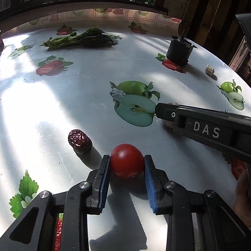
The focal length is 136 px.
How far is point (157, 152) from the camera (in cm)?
14.5
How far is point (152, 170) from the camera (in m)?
0.094
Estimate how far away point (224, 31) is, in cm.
80.6
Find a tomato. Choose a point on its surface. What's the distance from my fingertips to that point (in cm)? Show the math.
Where the fingertips would meet: at (127, 158), depth ≈ 13.1 cm
Tomato: at (127, 160), depth ≈ 10.5 cm
Ahead = object depth - fingertip depth = 10.5 - 13.1 = -2.6 cm
Right of the fingertips ≈ 0.0 cm
Down from the fingertips ≈ -0.5 cm
Straight-line distance = √(ahead² + right² + down²) = √((-2.6)² + 0.0² + (-0.5)²) = 2.6 cm
